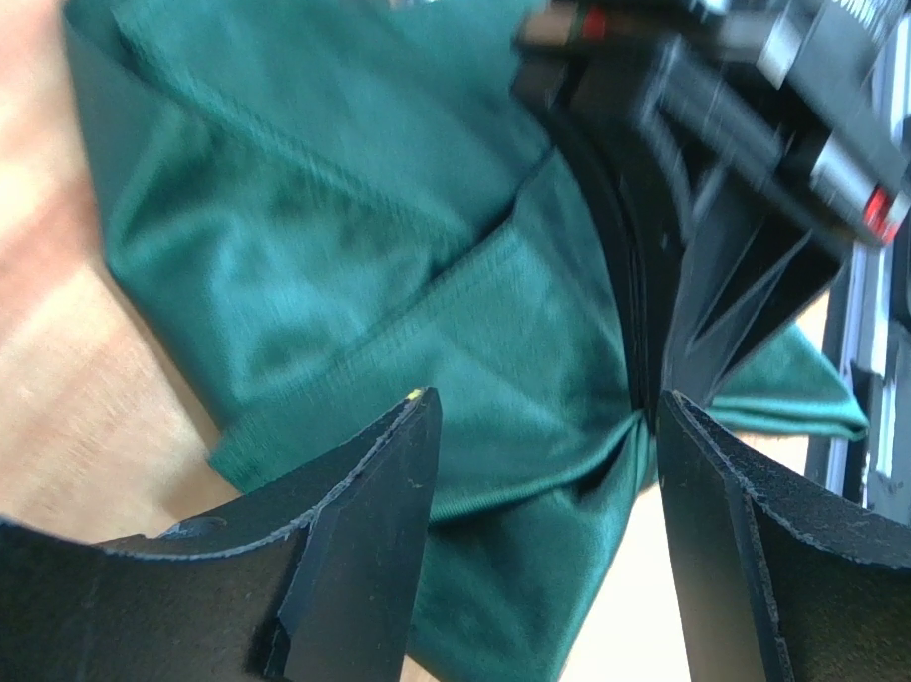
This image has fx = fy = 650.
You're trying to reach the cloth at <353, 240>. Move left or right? Left.
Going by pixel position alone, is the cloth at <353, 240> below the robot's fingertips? No.
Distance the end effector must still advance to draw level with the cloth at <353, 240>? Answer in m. 0.065 meters.
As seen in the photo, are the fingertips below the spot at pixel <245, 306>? Yes.
